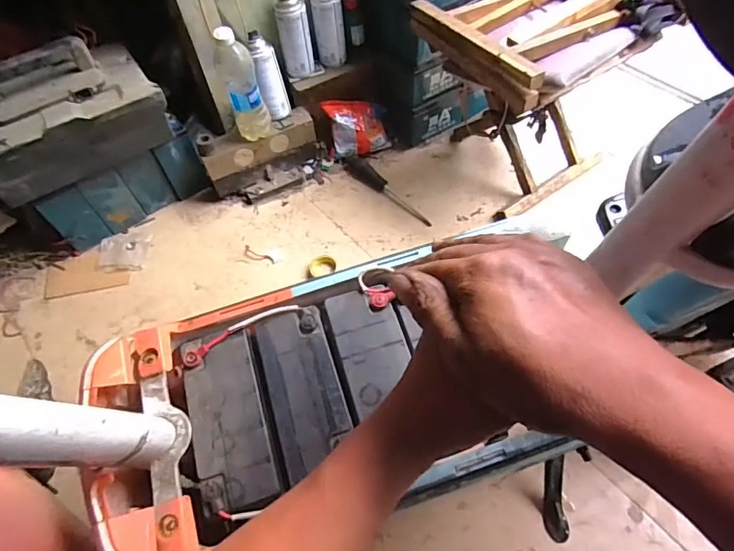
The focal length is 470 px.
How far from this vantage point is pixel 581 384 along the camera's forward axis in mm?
204

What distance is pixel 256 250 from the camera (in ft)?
3.120

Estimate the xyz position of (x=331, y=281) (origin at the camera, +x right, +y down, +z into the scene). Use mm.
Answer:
(-40, 6, 521)

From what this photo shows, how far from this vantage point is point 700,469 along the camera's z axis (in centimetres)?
18.1

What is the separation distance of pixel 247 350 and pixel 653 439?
1.265 feet

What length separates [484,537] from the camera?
0.642 m

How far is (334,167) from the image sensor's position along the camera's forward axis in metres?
1.073

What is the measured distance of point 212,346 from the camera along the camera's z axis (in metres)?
0.491

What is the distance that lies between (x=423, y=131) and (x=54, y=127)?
0.729 metres

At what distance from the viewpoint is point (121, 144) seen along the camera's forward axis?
0.865m

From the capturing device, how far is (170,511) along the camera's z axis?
40.6 centimetres

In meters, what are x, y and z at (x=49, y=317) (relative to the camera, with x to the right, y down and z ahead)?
(-0.606, 0.081, 0.895)

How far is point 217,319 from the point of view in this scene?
1.667 feet

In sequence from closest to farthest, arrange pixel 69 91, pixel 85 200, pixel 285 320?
pixel 285 320
pixel 69 91
pixel 85 200

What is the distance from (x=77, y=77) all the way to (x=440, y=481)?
87.6 centimetres

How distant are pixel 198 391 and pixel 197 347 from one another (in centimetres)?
4.7

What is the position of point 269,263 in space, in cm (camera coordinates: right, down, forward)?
(-19.3, -2.4, 93.0)

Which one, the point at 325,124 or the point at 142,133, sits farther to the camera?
the point at 325,124

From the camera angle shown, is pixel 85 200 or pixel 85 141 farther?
pixel 85 200

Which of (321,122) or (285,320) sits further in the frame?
(321,122)

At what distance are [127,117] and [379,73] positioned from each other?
53.8 centimetres

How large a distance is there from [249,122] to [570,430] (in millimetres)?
883

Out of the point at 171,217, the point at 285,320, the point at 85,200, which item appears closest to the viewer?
the point at 285,320
